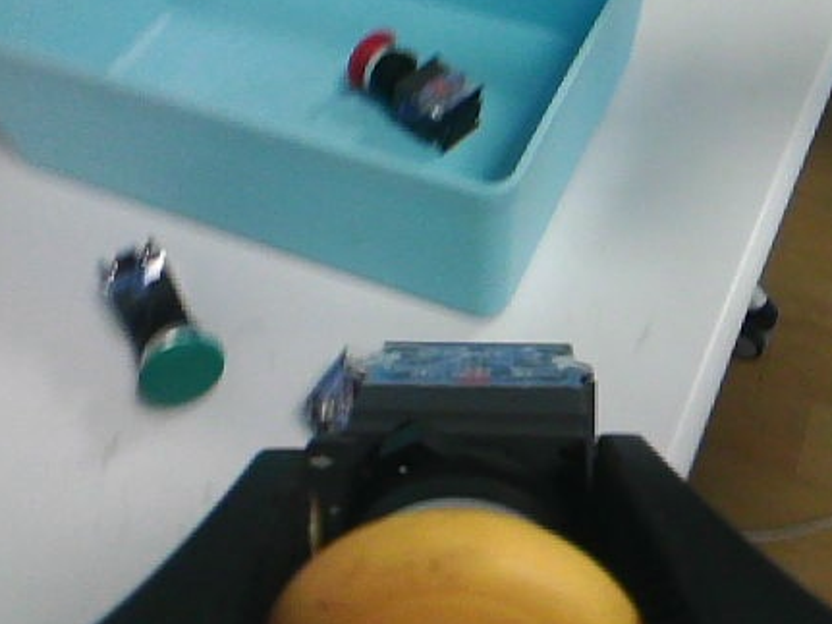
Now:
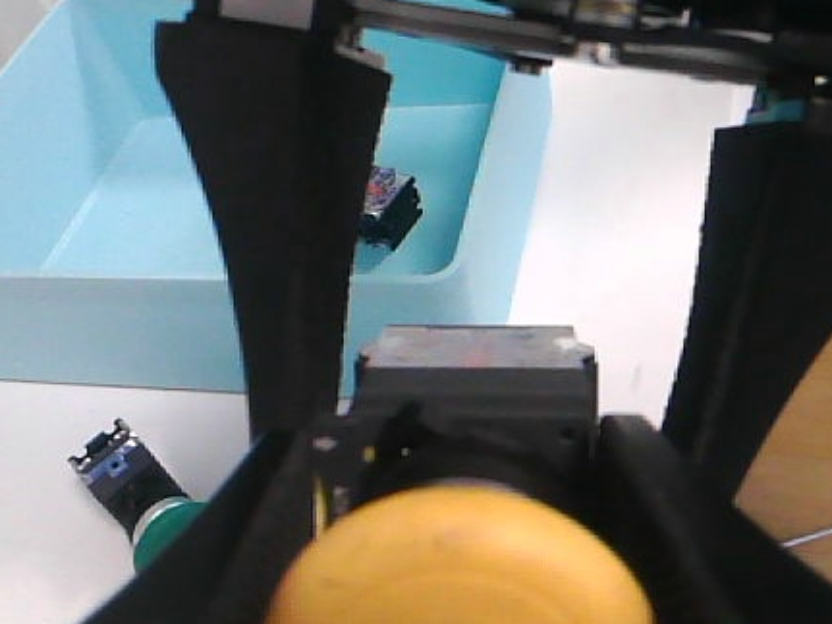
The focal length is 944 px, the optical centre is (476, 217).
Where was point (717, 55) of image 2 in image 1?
moved
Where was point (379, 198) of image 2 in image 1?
[445, 98]
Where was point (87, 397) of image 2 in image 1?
[124, 206]
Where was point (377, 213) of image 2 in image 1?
[439, 112]
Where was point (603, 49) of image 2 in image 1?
moved
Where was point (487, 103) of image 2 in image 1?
[573, 36]
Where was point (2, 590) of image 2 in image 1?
[3, 363]
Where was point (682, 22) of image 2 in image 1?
moved
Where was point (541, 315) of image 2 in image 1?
[572, 255]
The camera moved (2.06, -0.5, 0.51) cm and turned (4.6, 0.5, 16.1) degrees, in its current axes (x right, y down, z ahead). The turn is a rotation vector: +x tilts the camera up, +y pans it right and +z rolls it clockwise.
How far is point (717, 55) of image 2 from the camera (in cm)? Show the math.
Same point in image 1: it moved, so can't triangulate
Estimated depth ≈ 12.9 cm
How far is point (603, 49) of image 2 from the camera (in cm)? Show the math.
Same point in image 1: it moved, so can't triangulate
Estimated depth ≈ 12.1 cm
